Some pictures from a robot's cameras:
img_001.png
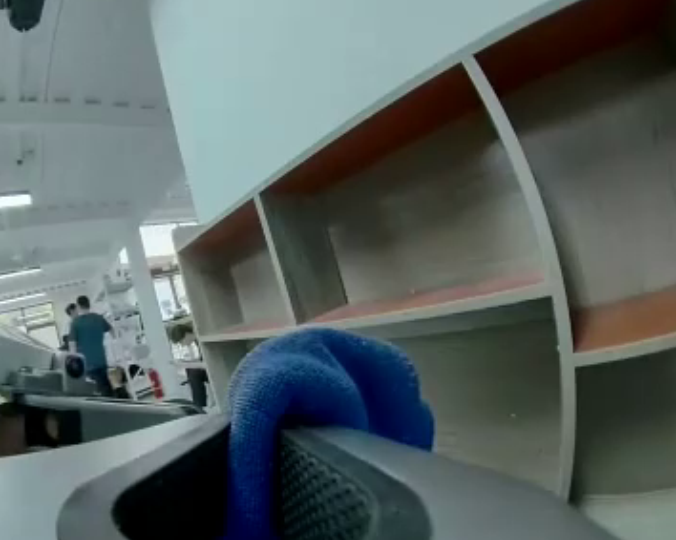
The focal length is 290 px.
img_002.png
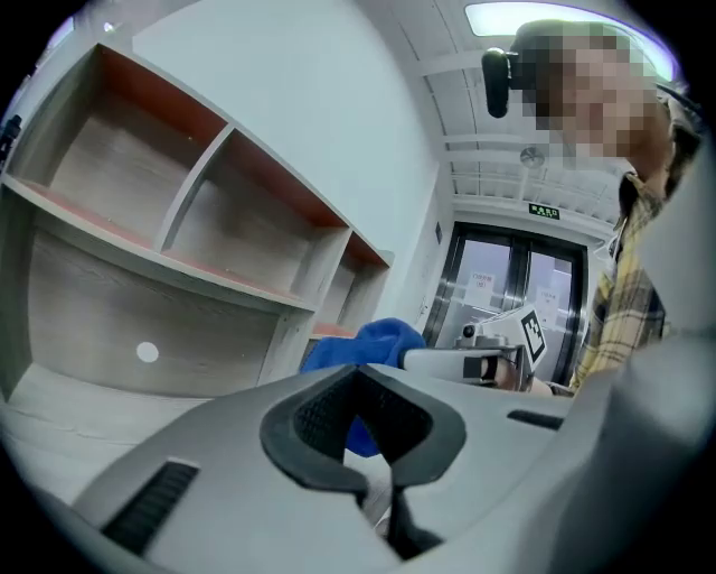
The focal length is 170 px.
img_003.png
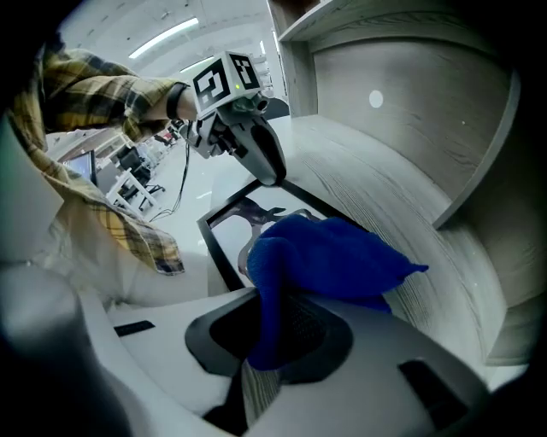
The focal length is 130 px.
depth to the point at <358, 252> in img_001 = 487 mm
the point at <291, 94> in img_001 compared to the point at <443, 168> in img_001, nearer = the point at <443, 168> in img_001
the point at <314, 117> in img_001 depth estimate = 476 mm
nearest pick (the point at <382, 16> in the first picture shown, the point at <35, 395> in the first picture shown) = the point at <35, 395> in the first picture shown
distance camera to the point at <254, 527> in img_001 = 79 mm
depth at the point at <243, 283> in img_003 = 132 mm
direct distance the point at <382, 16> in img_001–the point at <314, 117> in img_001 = 201 mm
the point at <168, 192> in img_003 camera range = 1810 mm
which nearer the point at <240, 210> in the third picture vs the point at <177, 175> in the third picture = the point at <240, 210> in the third picture
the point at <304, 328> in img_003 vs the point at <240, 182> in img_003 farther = the point at <240, 182> in img_003
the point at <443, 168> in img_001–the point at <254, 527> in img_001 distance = 419 mm
